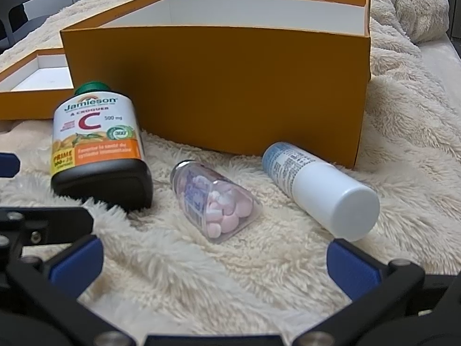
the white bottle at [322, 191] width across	3.4 cm
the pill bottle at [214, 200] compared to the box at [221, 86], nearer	the pill bottle
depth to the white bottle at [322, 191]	20.2 cm
